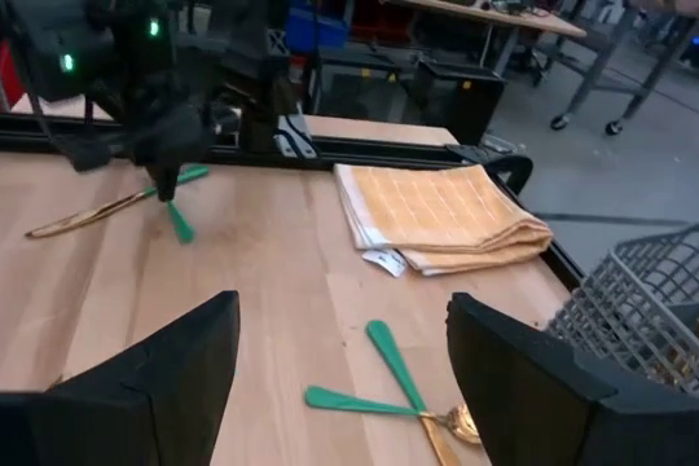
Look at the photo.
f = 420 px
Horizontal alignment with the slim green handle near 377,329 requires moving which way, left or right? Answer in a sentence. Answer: The slim green handle near 377,329 is positioned to the gripper's right.
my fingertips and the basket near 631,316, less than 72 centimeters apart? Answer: yes
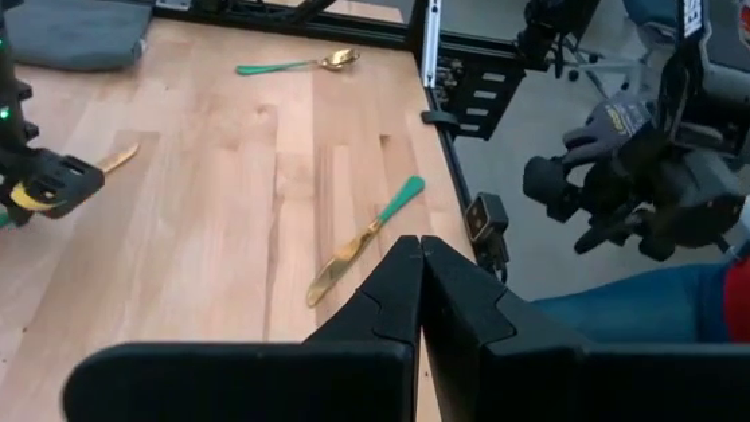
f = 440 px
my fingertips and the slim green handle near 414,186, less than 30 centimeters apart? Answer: no
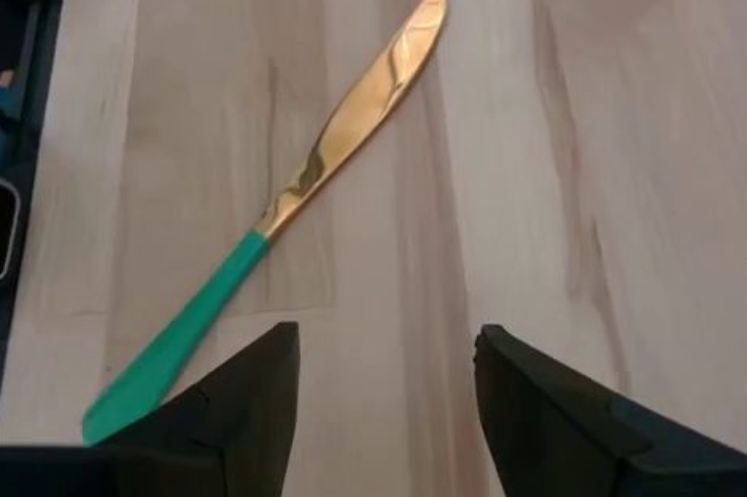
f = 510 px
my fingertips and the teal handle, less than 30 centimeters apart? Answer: yes
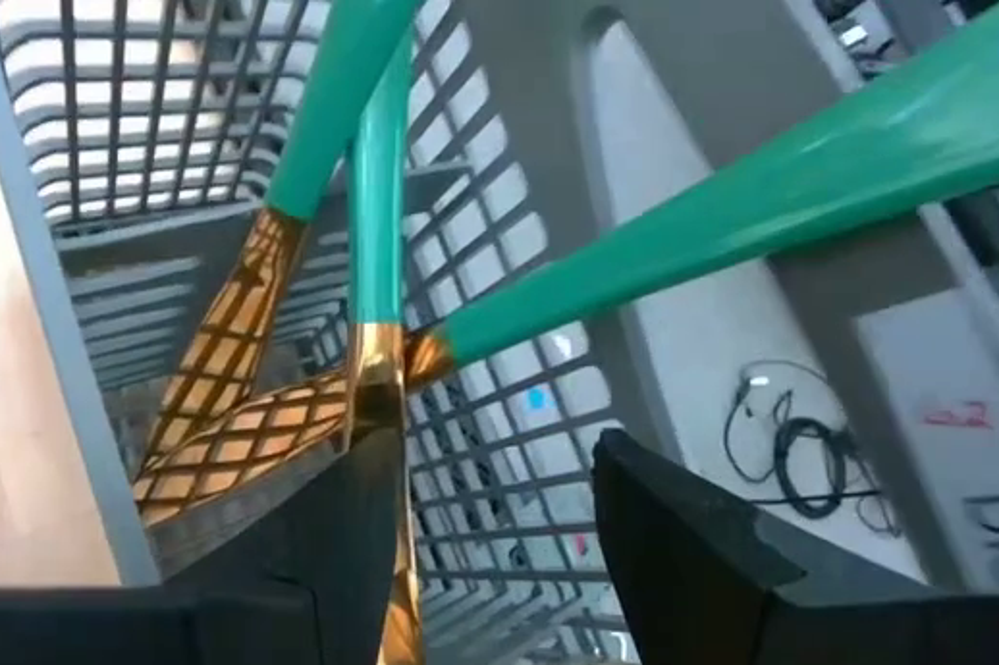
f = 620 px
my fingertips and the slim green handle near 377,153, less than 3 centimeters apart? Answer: no
